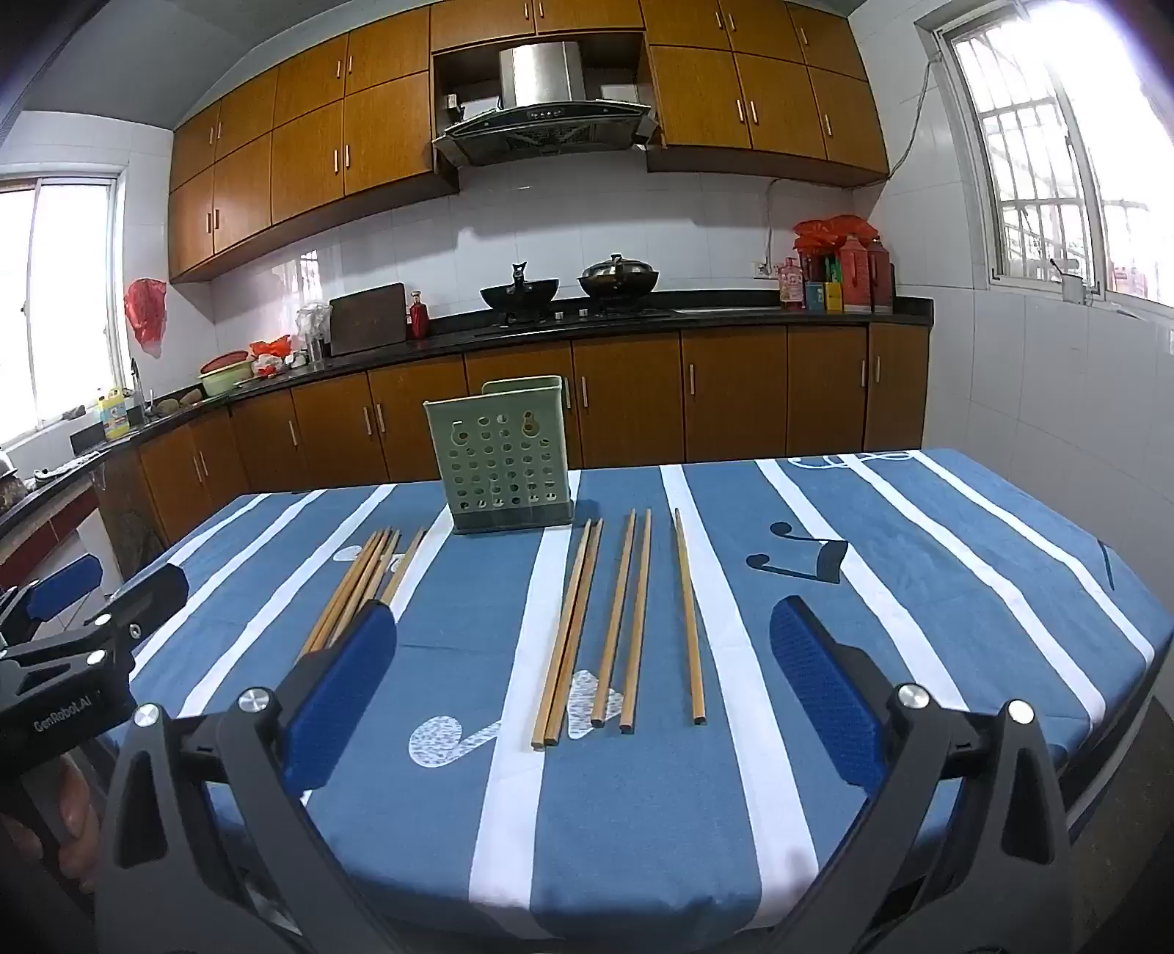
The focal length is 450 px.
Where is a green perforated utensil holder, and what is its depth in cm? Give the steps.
Pixel: (499, 442)
Edges: (437, 461), (565, 449)
Span in the image = √((565 - 437)² + (461 - 449)²) = 129 px
Actual span ≈ 12.7 cm
Depth = focal length · actual span / span in the image = 450 · 12.7 / 129 = 44.3 cm
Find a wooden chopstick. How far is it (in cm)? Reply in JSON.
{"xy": [629, 531], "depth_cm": 42.7}
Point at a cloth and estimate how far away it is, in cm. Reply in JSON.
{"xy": [674, 836], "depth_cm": 15.7}
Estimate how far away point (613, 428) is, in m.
1.60
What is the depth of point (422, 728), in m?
0.23
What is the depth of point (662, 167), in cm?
167.9
